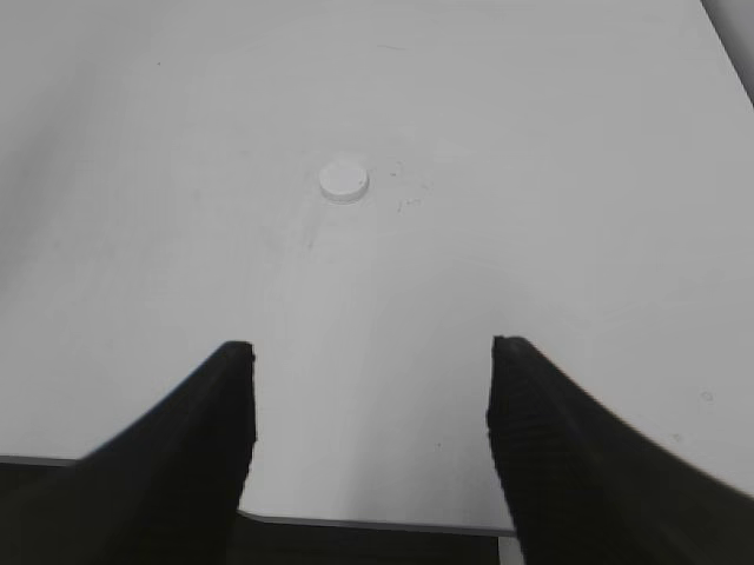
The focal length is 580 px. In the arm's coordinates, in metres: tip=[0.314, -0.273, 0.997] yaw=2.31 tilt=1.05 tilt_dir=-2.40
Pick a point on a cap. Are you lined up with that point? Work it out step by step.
Cap: pixel (343, 181)
Where the gripper would land if lowered straight down: (374, 558)
Offset right in the image ≈ -0.020 m
Offset up in the image ≈ 0.266 m
Image right, in the arm's axes = (cos(yaw), sin(yaw)) = (cos(2.31), sin(2.31)) = (-0.674, 0.739)
Image up, in the arm's axes = (-sin(yaw), cos(yaw)) = (-0.739, -0.674)
Move = offset right × image right + offset up × image up = -0.020 × (-0.674, 0.739) + 0.266 × (-0.739, -0.674) = (-0.183, -0.194) m
Goal = tip + move = (0.314, -0.273) + (-0.183, -0.194) = (0.131, -0.467) m
Length of the move = √((-0.183)² + (-0.194)²) = 0.267 m
Lined up (within 0.02 m)? 0.267 ≥ 0.02, so no
